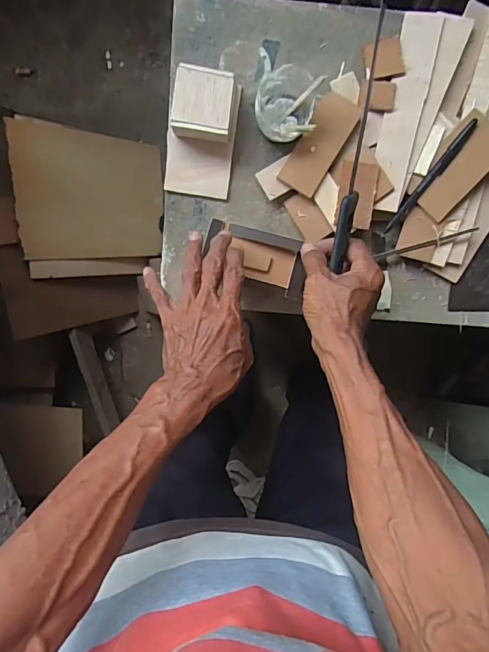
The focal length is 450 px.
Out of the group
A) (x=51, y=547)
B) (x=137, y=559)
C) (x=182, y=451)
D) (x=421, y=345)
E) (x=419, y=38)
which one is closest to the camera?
(x=51, y=547)

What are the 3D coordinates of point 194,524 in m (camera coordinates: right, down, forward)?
(-0.050, 0.197, 0.444)

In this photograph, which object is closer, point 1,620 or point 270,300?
point 1,620

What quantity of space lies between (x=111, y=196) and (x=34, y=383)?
1.496 ft

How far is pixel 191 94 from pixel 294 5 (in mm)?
159

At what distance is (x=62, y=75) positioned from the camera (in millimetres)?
1012

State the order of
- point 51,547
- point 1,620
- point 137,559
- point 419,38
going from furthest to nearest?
1. point 419,38
2. point 137,559
3. point 51,547
4. point 1,620

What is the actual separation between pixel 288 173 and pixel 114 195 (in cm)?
58.0

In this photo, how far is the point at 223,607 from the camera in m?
0.329

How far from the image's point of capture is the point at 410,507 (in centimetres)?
30.7

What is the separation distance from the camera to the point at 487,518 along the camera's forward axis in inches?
37.65

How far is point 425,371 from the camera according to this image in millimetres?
1154

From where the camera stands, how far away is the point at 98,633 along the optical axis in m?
0.349

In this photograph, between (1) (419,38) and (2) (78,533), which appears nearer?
(2) (78,533)

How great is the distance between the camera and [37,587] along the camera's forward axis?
263 mm

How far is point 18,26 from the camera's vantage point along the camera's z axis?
0.997 m

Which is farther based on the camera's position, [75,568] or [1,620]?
[75,568]

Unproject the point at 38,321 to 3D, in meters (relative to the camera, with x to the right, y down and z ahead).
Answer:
(-0.405, -0.010, 0.878)

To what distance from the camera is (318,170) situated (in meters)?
0.497

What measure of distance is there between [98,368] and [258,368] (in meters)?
0.393

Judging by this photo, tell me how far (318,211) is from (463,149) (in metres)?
0.170

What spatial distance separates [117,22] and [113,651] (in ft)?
3.796

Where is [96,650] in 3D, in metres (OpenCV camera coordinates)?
(-0.111, 0.243, 0.334)
